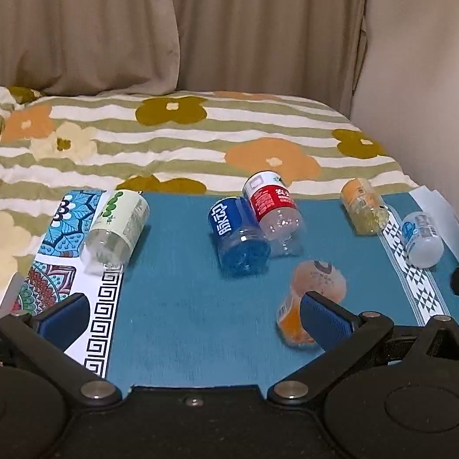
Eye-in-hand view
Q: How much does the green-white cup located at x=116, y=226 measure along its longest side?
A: Estimated 10.5 centimeters.
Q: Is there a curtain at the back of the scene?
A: Yes, there is.
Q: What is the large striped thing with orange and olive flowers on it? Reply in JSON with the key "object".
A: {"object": "bedspread"}
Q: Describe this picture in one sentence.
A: A black gripper is held over a blue patterned mat with several clear, labelled plastic containers lying on it, with a striped floral bedspread and brown curtains behind.
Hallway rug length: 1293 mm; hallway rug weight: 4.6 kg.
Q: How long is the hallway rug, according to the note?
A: The hallway rug is 1293 mm long.
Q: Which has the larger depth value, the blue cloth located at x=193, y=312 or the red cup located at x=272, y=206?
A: The red cup, by depth.
